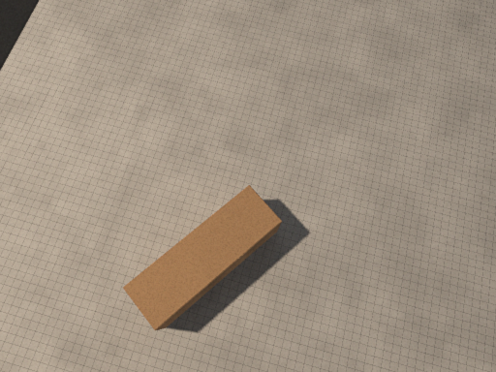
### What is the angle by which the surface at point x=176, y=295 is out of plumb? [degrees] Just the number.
90

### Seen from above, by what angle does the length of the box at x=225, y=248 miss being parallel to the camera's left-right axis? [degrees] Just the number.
41

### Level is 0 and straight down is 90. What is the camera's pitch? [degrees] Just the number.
72

